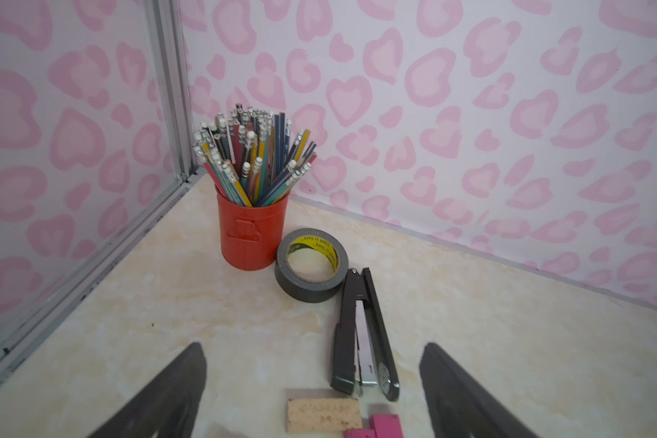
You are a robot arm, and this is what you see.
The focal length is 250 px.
From the gripper's fingertips, is the red cup @ (251, 239) at most 20 centimeters away in a straight line?
[a] No
[b] Yes
Answer: a
From the camera's view, does the gripper sit left or right of the wooden block @ (323, 415)?
[a] left
[b] right
Answer: a
is the tape roll @ (307, 290) farther than 50 centimeters from the gripper fingertips, measured straight-line?
[a] No
[b] Yes
Answer: a
quick one: in the image, would the red cup @ (251, 239) go down or up to get to the wooden block @ (323, 415)?
[a] down
[b] up
Answer: a
Does a forward translation of 13 centimeters carry the gripper's fingertips past the point level with the wooden block @ (323, 415)?
[a] No
[b] Yes
Answer: b
